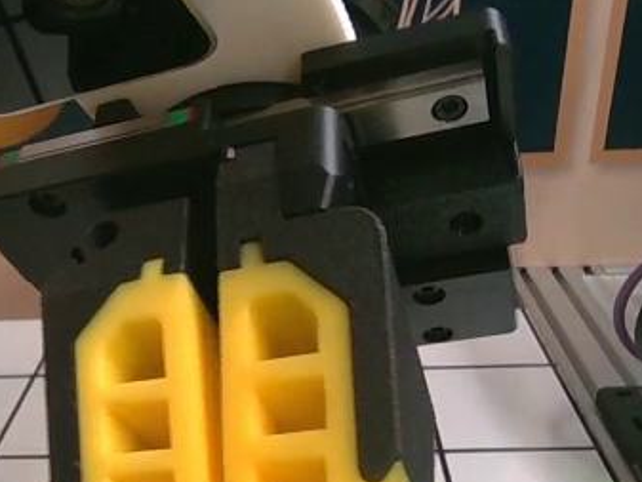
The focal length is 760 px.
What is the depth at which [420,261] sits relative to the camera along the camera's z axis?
0.15 meters

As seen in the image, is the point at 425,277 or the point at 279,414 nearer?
the point at 279,414

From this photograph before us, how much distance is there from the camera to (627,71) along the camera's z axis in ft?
2.20

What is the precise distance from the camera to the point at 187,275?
0.12 metres

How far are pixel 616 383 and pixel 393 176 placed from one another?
47.1 centimetres

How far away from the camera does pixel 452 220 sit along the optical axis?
0.479ft

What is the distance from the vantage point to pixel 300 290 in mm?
112

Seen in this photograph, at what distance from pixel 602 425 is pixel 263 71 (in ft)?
1.47

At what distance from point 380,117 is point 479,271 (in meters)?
0.04

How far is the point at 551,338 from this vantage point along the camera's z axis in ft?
2.02

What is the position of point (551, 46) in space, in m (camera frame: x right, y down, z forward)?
(0.189, -0.158, 0.660)

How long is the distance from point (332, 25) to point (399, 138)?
22mm

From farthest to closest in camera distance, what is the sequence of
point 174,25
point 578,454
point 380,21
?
1. point 578,454
2. point 380,21
3. point 174,25

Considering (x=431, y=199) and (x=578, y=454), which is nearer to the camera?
(x=431, y=199)

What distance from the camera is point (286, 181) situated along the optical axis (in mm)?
119

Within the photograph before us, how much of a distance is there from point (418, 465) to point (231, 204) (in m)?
0.05

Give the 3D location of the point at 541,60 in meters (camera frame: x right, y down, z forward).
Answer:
(0.182, -0.148, 0.664)

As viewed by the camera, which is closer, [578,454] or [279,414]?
[279,414]

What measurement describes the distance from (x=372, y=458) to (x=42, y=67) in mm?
74

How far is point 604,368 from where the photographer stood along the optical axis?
1.876ft

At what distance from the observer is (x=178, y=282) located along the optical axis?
0.12 m

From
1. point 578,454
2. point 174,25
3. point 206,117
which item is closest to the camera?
point 174,25

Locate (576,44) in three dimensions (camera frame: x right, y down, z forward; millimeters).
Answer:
(209, -159, 660)
